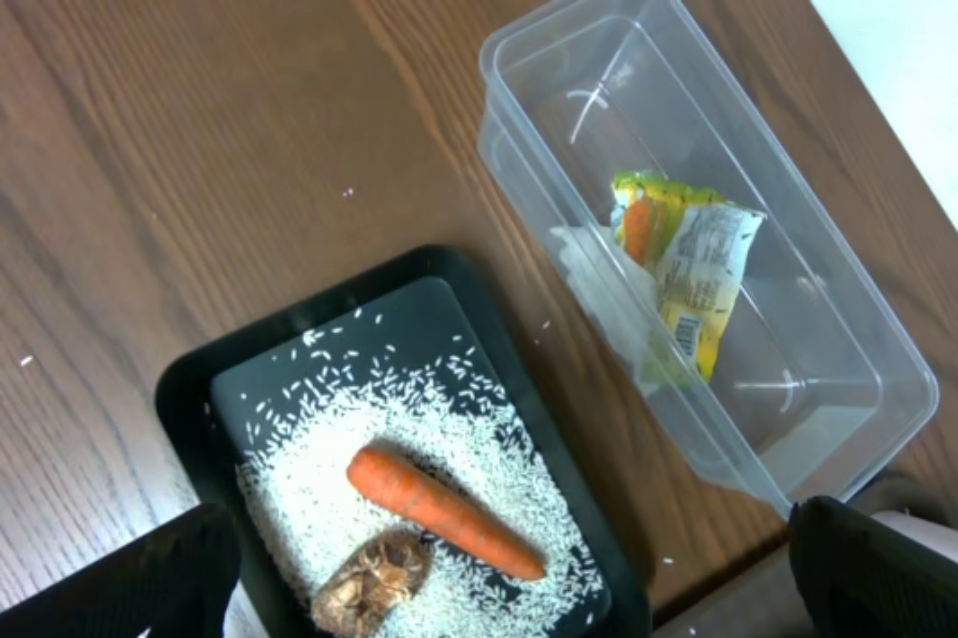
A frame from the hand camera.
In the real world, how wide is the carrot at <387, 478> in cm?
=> 2.5cm
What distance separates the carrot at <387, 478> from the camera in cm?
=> 33.2cm
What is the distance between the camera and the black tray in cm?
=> 33.6cm
